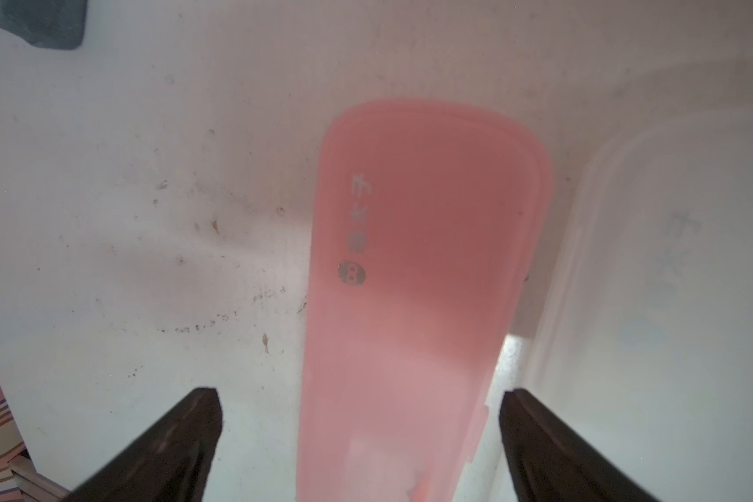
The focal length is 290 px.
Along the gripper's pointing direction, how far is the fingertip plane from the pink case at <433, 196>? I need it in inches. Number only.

1.6

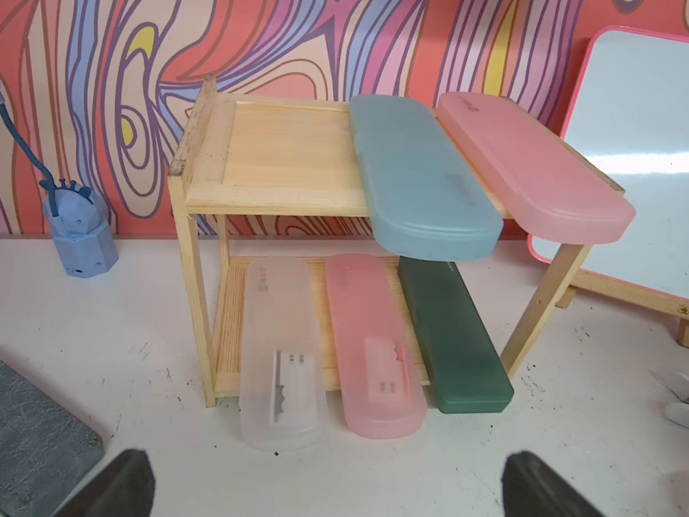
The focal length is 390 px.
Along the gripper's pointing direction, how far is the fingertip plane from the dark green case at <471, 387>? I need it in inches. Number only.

8.2

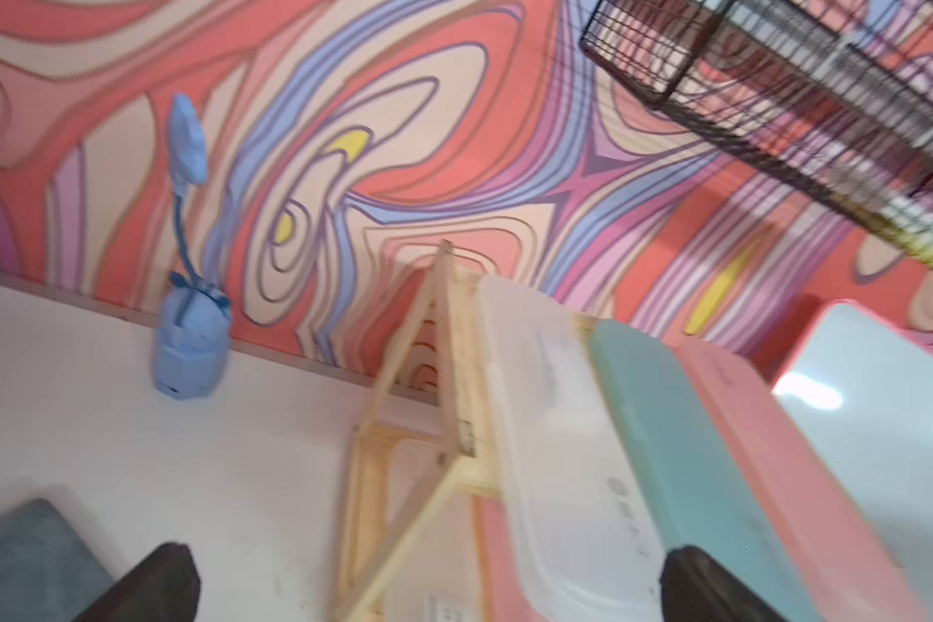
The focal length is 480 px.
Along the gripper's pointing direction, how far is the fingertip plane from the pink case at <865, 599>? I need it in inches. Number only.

4.0

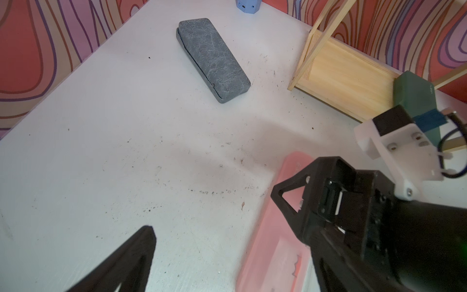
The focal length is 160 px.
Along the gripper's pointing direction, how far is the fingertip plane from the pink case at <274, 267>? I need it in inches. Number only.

2.5

